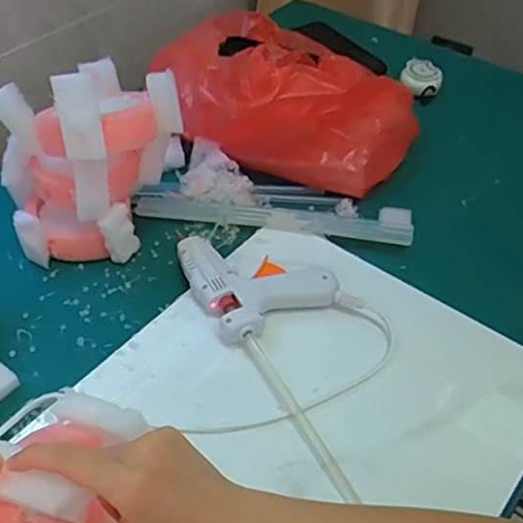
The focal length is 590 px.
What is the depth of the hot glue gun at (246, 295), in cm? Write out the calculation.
Endpoints: (177, 248), (339, 290)
Actual size ≈ 14.8 cm
Size in pixels = √((339 − 177)² + (290 − 248)²) = 167 px
Depth = focal length × actual size ÷ size in pixels = 590 × 14.8 ÷ 167 = 52.3 cm
